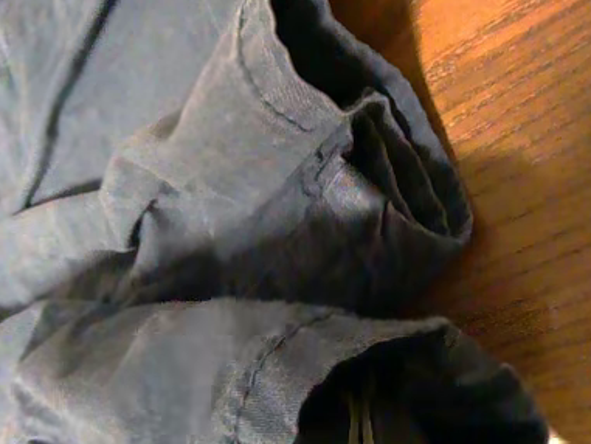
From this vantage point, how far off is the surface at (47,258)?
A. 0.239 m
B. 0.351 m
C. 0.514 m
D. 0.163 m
A. 0.239 m

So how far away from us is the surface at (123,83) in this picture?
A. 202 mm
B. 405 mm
A. 202 mm

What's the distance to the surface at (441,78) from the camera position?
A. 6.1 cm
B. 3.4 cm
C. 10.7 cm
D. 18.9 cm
C. 10.7 cm

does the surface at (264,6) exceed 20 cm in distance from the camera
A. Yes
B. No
B. No

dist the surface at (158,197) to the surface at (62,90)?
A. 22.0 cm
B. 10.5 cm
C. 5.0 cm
B. 10.5 cm

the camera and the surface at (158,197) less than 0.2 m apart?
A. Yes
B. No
A. Yes

